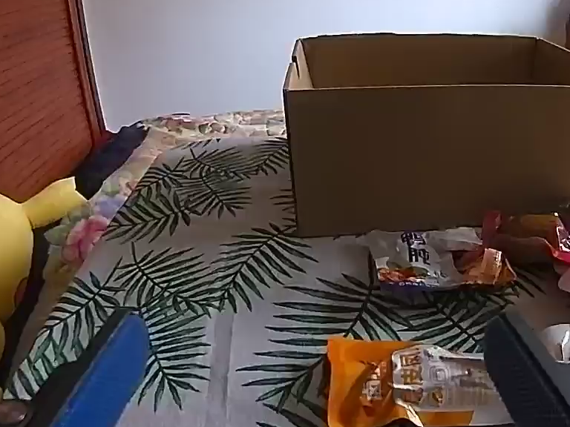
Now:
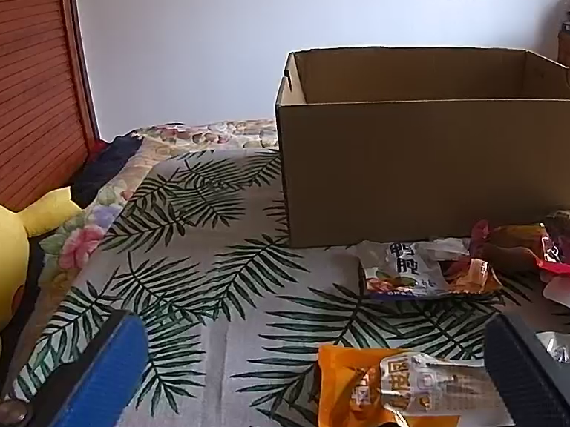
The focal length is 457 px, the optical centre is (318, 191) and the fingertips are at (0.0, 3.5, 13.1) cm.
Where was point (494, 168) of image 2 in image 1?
[506, 155]
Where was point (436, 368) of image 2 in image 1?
[449, 362]
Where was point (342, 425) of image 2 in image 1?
[352, 421]
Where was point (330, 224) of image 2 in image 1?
[339, 213]
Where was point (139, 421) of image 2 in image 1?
[142, 417]
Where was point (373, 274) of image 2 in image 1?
[384, 264]
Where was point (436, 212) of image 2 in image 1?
[447, 202]
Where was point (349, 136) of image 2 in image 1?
[358, 120]
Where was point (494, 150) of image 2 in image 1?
[506, 136]
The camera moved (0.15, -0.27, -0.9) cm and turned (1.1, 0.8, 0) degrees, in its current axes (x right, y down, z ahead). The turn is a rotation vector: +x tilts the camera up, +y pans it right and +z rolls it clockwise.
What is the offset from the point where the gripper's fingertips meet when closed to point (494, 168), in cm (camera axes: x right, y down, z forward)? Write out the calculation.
Match in image 1: (506, 155)
Lens distortion: too large to triangulate
Depth ≈ 34.5 cm
Right of the camera ≈ 14.0 cm
Down from the camera ≈ -1.8 cm
From the fingertips = (right, down, depth) - fingertips = (14.0, -1.8, 34.5) - (0.0, 3.5, 13.1) = (14.0, -5.3, 21.4) cm
Would closing now pinch that exact spot? no
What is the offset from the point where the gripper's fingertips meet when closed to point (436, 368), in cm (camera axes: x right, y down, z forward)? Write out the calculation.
Match in image 1: (449, 362)
Lens distortion: too large to triangulate
Depth ≈ 22.2 cm
Right of the camera ≈ 6.2 cm
Down from the camera ≈ 9.4 cm
From the fingertips = (right, down, depth) - fingertips = (6.2, 9.4, 22.2) - (0.0, 3.5, 13.1) = (6.2, 5.9, 9.1) cm
Would closing now pinch that exact spot? no
